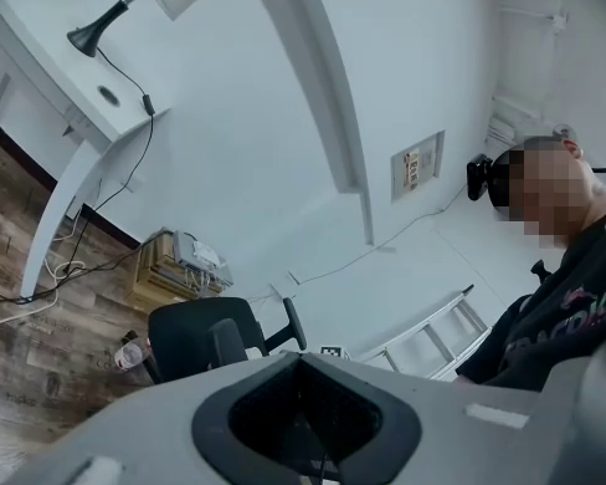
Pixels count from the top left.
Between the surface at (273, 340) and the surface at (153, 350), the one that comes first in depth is the surface at (153, 350).
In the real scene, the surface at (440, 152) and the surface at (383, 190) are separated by 63 centimeters, point to point.
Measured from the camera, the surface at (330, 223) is 143 centimeters away.
